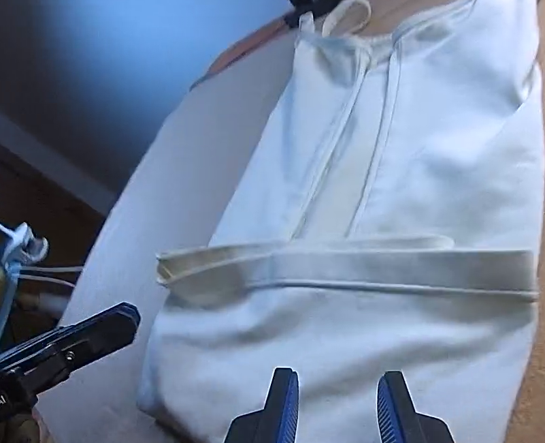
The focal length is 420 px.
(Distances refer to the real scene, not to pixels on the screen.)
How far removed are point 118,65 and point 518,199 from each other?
0.959m

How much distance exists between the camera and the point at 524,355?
0.405 feet

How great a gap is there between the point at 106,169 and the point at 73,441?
148.9 centimetres

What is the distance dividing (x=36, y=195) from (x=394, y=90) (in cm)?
184.4

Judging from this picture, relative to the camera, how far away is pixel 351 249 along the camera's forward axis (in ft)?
0.582

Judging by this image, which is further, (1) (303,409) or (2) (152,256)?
(2) (152,256)

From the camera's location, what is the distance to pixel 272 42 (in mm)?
516

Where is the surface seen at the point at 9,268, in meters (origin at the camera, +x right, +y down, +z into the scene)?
(-0.563, 0.082, 0.761)

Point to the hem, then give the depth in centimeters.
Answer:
(360, 268), 17.3 centimeters

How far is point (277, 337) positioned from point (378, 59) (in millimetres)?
209

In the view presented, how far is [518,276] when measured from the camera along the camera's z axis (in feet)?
0.427

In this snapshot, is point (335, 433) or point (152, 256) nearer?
point (335, 433)

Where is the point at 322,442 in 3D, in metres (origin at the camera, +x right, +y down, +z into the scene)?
(0.018, 0.086, 0.147)

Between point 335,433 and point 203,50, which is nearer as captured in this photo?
point 335,433

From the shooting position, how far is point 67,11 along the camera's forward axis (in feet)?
2.520

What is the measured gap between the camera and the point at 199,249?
0.228 m

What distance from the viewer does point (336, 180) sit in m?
0.239

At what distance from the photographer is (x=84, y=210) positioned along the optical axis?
6.042 feet
